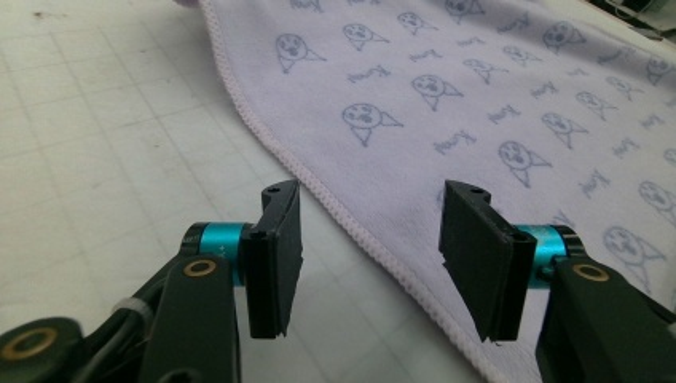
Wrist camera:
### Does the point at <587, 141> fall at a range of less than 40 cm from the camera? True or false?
true

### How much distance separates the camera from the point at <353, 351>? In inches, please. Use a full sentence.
Along the camera's viewing axis, the point at <353, 351> is 4.0 in out.

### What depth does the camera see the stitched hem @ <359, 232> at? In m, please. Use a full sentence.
The distance between the lens and the stitched hem @ <359, 232> is 0.126 m.

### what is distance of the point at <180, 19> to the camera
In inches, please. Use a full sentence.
The point at <180, 19> is at a depth of 7.5 in.

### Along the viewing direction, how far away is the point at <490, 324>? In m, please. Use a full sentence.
The z-distance from the camera to the point at <490, 324> is 0.073 m.

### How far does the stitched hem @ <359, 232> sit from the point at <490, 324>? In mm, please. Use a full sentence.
The distance separating the point at <490, 324> and the stitched hem @ <359, 232> is roughly 60 mm.

